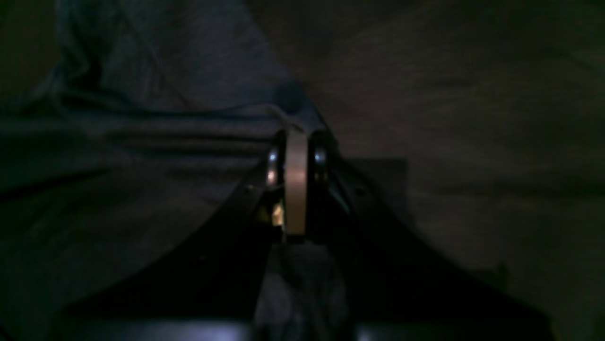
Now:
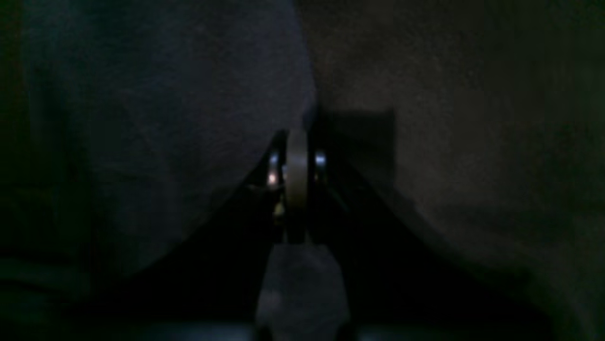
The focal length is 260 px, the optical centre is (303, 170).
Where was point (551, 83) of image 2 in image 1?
[403, 102]
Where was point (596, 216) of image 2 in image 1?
[461, 196]
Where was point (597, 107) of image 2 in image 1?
[439, 116]
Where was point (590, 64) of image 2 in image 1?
[426, 87]
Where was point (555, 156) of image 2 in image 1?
[418, 153]
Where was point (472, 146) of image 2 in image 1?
[359, 150]
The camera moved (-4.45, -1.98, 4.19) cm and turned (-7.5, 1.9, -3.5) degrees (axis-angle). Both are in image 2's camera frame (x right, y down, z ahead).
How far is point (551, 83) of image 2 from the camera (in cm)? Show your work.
Match in image 1: (403, 102)
Lens distortion: small
Corrected for the turn = (403, 102) rotated by (7.5, -1.9, 3.5) degrees = (402, 72)
Shift in x = 402 − 551 = -149 px
Pixels from centre = 402 − 303 = 99 px
Depth = (focal length × move right − pixels from centre × move ahead) ÷ shift = (260 × (-4.45) − 99 × 4.19) ÷ (-149) = (-1157 − 414.81) ÷ (-149) = -1571.81 ÷ (-149) = 10.5 cm
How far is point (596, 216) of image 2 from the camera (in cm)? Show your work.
Match in image 1: (461, 196)
Lens distortion: too large to triangulate
Depth by eye ≈ 11.4 cm
